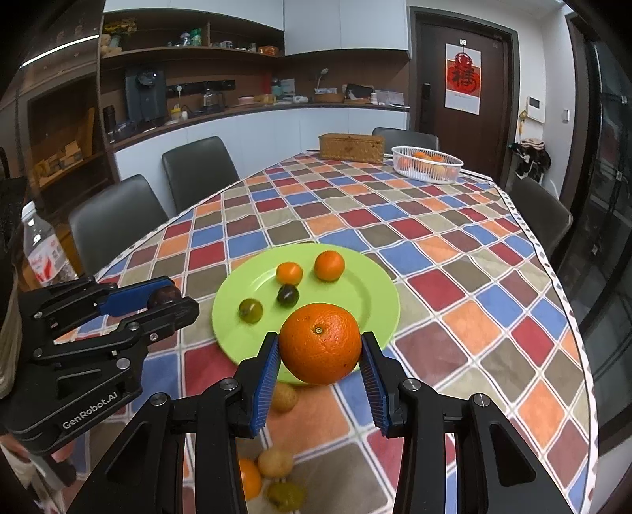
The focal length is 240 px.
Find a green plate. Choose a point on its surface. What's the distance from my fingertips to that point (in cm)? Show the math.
Where the fingertips would meet: pixel (321, 339), depth: about 12.9 cm
Green plate: pixel (365, 290), depth: about 30.0 cm
Forward = object depth - fingertip depth = 30.0 - 12.9 = 17.1 cm
Right of the fingertips: about 5.6 cm
Down from the fingertips: about -1.5 cm
Straight-line distance = sqrt(forward^2 + right^2 + down^2) = sqrt(17.1^2 + 5.6^2 + (-1.5)^2) = 18.1 cm
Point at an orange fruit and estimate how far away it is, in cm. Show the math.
Pixel: (319, 338)
Edges: (279, 343), (361, 343)
Size in pixels = 361 - 279 = 82 px
Physical size: about 3.7 cm
Depth = focal length * physical size / size in pixels = 240 * 3.7 / 82 = 10.8 cm
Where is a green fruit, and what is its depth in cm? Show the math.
Pixel: (251, 309)
Edges: (250, 298), (250, 323)
Size in pixels = 323 - 298 = 25 px
Physical size: about 2.8 cm
Depth = focal length * physical size / size in pixels = 240 * 2.8 / 25 = 26.9 cm
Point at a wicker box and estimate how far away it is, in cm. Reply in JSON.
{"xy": [341, 147], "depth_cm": 85.8}
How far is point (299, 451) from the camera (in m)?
0.164
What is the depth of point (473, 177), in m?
0.804
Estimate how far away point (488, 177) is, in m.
0.844
